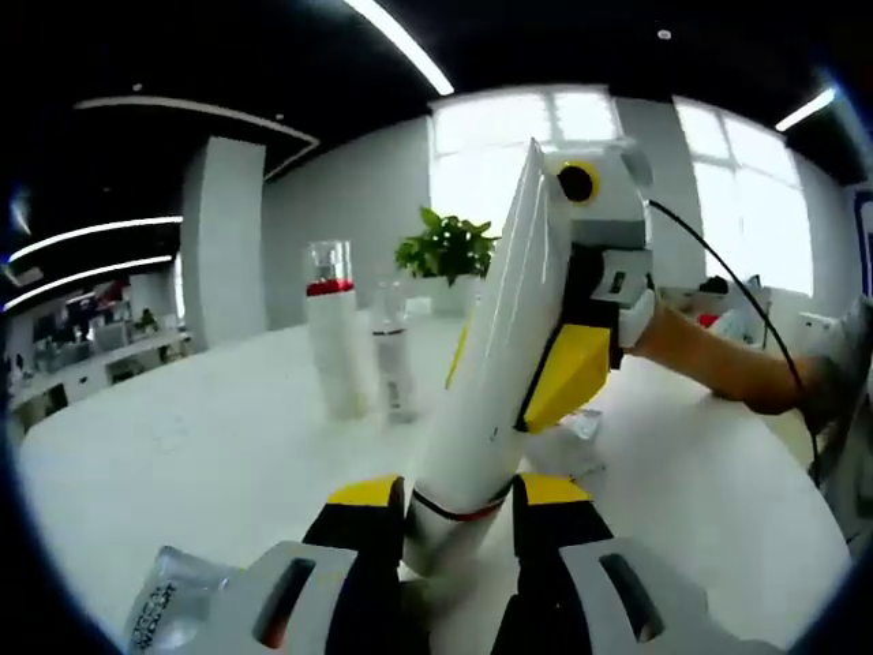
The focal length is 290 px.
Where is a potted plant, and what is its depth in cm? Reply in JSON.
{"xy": [453, 251], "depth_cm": 90.4}
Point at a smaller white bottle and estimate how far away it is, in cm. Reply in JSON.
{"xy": [389, 300], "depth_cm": 23.4}
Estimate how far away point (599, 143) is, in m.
1.76
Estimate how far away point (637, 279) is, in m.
0.13
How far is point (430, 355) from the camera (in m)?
0.48
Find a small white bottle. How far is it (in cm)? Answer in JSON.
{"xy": [332, 303], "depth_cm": 24.0}
